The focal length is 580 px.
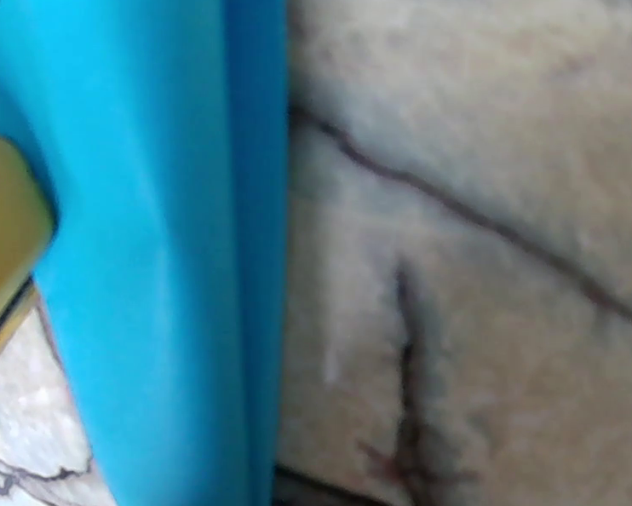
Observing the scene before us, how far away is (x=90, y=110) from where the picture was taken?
5.8 centimetres

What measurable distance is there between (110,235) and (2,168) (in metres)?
0.02

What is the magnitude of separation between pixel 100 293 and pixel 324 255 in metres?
0.03

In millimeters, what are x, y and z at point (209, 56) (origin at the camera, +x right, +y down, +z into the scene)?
(-10, -20, 54)

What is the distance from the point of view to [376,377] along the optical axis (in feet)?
0.21

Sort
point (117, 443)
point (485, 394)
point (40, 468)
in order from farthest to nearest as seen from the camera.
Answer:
point (40, 468), point (117, 443), point (485, 394)

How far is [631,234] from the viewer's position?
4.6cm

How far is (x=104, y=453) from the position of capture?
8.4 centimetres

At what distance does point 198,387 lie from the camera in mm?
65

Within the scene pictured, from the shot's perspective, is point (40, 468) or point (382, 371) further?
point (40, 468)

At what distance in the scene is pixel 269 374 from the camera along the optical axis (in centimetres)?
6.6

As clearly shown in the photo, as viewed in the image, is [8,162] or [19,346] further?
[19,346]

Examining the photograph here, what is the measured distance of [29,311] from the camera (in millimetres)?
89

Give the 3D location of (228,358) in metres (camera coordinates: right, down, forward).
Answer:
(-0.010, 0.012, 0.063)

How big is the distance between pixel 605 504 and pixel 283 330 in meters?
0.04

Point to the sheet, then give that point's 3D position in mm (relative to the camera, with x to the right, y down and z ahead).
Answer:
(142, 199), at (-18, -6, 59)

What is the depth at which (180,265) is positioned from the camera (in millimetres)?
60

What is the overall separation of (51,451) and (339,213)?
84mm
